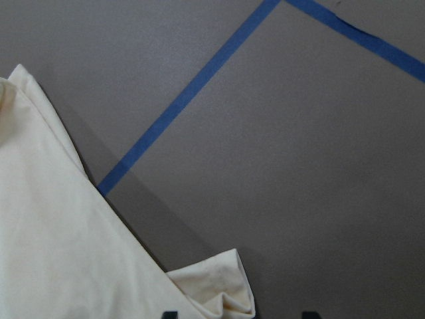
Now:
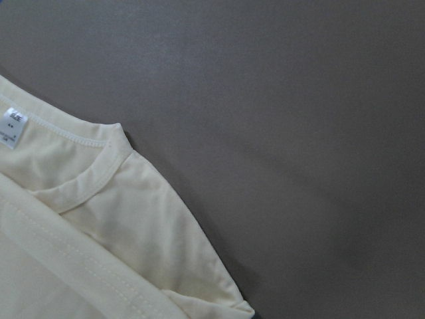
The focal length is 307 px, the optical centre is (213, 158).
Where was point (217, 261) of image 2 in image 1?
out of view
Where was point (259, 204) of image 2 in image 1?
out of view
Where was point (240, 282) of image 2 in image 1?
out of view
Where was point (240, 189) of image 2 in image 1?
out of view
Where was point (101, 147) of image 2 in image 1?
out of view
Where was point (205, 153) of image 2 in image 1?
out of view
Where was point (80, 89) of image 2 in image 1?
out of view
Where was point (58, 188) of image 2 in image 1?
out of view
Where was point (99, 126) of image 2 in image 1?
out of view
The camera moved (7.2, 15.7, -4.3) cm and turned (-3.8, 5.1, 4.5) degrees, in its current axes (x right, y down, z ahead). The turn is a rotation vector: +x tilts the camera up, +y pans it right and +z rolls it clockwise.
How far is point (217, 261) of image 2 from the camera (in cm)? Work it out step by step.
Match in image 1: out of view, so can't triangulate
Estimated depth ≈ 18.0 cm
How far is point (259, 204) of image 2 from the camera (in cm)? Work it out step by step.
Match in image 1: out of view, so can't triangulate
Estimated depth ≈ 18.3 cm
